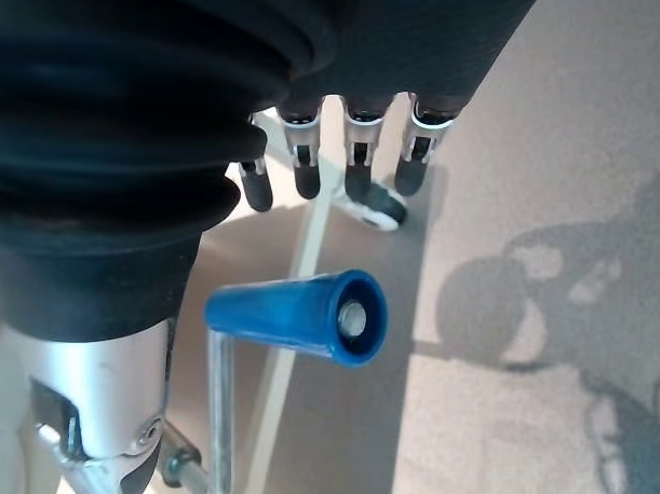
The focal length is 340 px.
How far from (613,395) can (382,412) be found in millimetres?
319

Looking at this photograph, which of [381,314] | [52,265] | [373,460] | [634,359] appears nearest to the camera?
[52,265]

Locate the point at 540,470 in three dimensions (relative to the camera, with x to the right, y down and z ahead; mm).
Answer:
(262, 279, 422)

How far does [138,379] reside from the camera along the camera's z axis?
0.142 metres

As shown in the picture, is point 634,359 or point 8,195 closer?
point 8,195

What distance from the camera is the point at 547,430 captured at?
1.417 ft

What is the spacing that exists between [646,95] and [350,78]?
607mm

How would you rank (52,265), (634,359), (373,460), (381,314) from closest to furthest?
(52,265), (381,314), (634,359), (373,460)

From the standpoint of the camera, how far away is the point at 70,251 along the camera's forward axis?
0.076m

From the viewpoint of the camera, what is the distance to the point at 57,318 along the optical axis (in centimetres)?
11.2

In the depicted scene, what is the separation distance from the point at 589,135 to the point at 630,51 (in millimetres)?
137

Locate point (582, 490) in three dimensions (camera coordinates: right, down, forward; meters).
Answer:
(0.292, 0.282, 0.390)

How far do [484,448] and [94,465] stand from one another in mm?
489

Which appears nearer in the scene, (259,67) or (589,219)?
(259,67)

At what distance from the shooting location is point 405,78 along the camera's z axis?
92 mm

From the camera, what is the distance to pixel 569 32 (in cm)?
59.4

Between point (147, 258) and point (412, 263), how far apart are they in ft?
1.848

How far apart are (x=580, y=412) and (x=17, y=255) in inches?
21.49

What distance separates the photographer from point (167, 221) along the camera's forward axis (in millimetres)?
75

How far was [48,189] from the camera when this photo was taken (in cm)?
7.2

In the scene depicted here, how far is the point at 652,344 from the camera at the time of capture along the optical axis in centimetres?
39.7

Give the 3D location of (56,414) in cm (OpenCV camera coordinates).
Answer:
(-11.0, 6.8, 13.2)

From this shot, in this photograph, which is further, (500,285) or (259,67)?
(500,285)
